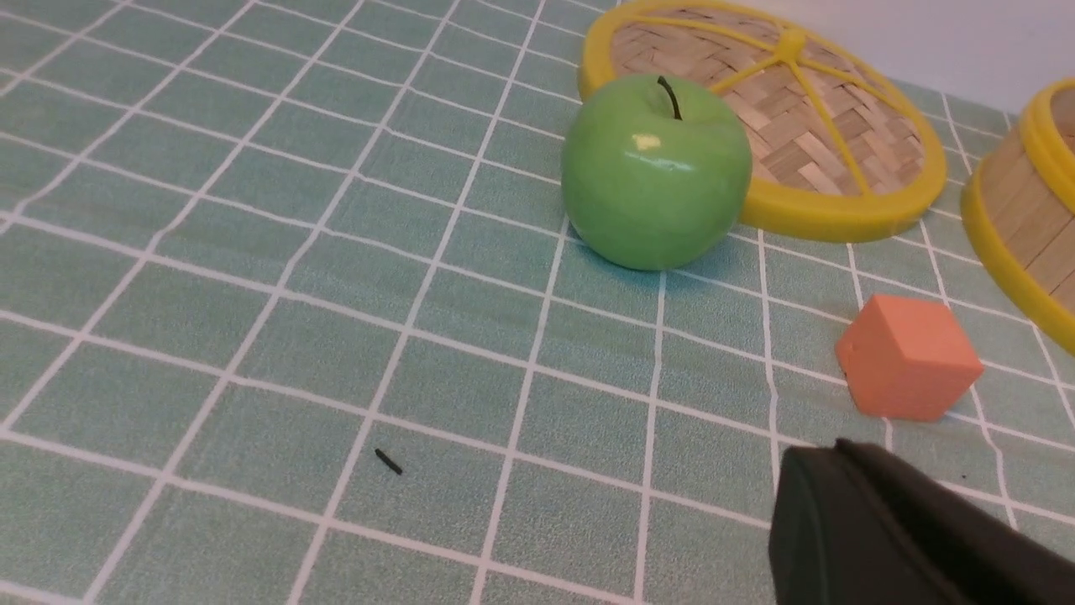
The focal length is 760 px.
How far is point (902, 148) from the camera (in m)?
0.431
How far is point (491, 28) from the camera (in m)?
0.473
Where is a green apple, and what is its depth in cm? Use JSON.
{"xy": [655, 162], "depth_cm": 29.4}
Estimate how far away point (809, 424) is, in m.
0.301
